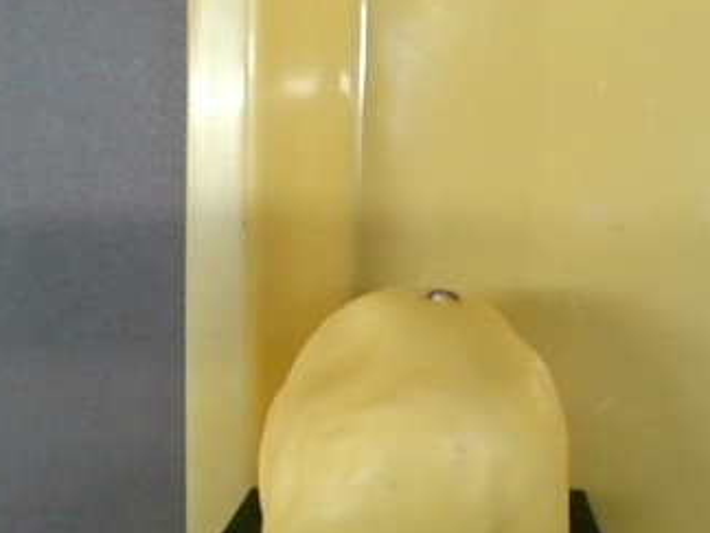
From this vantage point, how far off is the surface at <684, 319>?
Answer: approx. 16.7 centimetres
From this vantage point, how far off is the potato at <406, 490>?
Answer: approx. 12.2 centimetres
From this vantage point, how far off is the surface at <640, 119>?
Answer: approx. 16.7 centimetres
